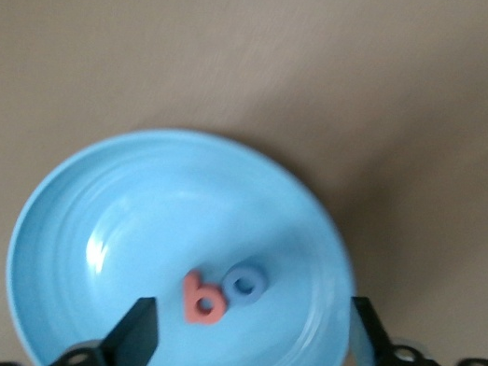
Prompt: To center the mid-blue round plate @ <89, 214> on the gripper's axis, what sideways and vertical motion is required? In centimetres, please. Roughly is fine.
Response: 10 cm to the left; 3 cm up

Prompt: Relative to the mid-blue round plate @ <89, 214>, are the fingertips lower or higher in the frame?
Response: lower

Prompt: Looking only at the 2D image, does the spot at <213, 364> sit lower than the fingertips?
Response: yes

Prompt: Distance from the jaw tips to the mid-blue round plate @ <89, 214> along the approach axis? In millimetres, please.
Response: 50 mm

